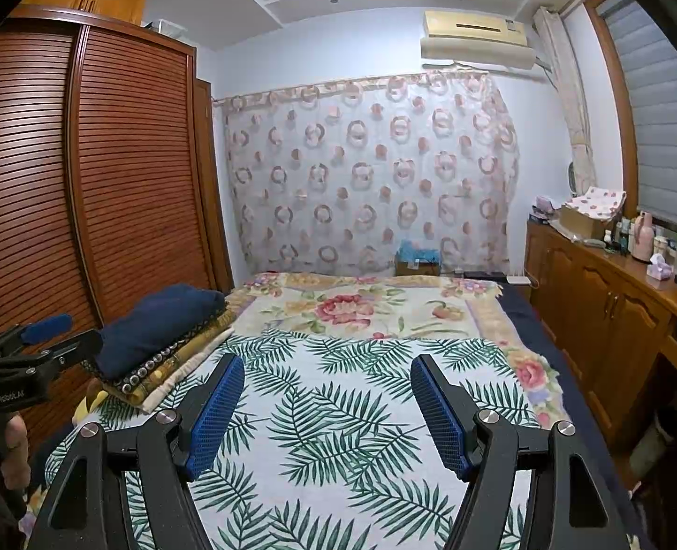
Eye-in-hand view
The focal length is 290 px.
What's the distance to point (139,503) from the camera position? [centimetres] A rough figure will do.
19 centimetres.
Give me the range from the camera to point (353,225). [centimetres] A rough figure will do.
222 centimetres.
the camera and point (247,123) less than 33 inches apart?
No.
